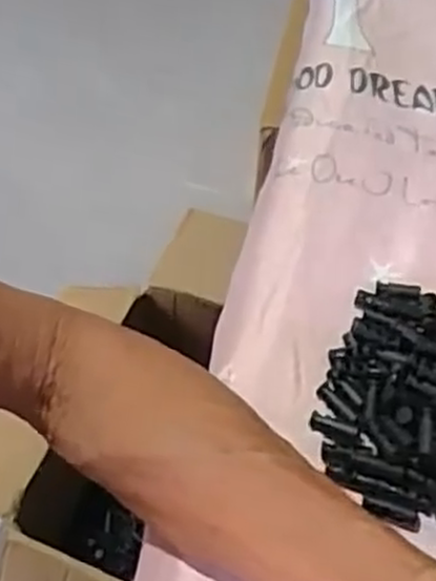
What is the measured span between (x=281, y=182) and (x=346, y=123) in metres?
0.065

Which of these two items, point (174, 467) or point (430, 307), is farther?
point (430, 307)

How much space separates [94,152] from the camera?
177.4cm

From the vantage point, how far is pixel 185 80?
5.413 feet

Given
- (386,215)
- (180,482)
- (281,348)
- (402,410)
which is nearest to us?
(180,482)

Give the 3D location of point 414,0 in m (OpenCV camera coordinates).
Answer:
(0.165, -0.243, 0.636)

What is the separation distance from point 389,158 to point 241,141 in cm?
117.5

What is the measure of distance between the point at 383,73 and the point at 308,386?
26.2 cm

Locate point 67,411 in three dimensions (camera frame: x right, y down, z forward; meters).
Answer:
(-0.071, 0.056, 0.376)

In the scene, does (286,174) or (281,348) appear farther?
(286,174)

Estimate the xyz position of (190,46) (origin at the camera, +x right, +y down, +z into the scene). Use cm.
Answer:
(-5.9, -52.8, 163.9)

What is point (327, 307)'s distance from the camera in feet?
1.447

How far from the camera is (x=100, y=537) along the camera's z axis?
0.890 metres

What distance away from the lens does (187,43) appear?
1.635 m

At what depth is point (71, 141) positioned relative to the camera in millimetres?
1789

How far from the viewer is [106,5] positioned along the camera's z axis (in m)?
1.672

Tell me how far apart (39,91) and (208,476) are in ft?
5.176

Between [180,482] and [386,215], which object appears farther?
[386,215]

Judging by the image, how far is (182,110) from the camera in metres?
1.686

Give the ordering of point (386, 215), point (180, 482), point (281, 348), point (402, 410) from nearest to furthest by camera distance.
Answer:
1. point (180, 482)
2. point (402, 410)
3. point (281, 348)
4. point (386, 215)

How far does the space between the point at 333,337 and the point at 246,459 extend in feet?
0.364

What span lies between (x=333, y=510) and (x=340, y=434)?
8.2cm

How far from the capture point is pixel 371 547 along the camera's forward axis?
1.003 ft
